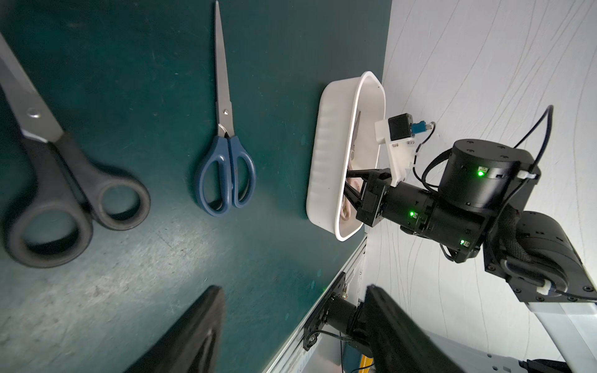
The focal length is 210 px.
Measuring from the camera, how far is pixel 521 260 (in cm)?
21.3

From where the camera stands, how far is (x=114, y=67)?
12.6cm

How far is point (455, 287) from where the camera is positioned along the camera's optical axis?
0.614 metres

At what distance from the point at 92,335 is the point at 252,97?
21.4 cm

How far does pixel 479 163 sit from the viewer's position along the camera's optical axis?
215 mm

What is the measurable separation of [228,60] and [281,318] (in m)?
0.356

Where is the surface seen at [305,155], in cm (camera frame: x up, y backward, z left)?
(3.6, -32.0, -1.5)

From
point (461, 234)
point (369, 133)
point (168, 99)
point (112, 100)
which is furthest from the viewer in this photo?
point (369, 133)

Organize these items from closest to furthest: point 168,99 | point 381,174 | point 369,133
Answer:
1. point 168,99
2. point 381,174
3. point 369,133

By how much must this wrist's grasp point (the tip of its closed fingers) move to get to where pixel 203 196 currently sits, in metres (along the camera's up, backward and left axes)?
(0.037, -0.083, 0.079)

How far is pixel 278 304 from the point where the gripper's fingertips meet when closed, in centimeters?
27.5

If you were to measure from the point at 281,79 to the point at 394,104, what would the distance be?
1.585 ft

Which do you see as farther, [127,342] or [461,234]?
[461,234]

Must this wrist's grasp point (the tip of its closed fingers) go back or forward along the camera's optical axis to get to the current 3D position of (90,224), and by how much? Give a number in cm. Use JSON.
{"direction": "forward", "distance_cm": 2.8}

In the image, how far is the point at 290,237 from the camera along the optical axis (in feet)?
1.067

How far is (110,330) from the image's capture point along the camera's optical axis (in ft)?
0.486

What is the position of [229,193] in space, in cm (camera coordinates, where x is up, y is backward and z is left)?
(-1.2, -19.9, 6.2)

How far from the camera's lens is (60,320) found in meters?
0.126

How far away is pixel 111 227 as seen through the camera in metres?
0.133

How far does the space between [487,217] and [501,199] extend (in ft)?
0.077

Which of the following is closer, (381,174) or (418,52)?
(381,174)

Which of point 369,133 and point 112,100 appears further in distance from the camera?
point 369,133

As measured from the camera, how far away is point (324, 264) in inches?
18.28

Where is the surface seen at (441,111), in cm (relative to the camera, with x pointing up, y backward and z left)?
(16.9, -54.9, -38.6)

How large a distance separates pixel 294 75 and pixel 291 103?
0.032m

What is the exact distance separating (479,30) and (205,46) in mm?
632

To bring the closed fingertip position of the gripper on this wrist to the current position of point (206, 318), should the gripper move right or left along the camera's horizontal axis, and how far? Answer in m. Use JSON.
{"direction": "left", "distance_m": 0.033}
